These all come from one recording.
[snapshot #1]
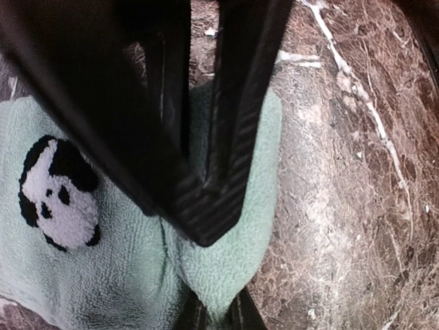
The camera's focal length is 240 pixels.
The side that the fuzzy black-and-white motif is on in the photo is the left.
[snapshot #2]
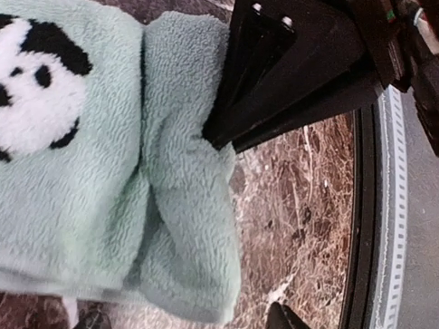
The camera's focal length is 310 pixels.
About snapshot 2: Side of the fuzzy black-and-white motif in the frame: left.
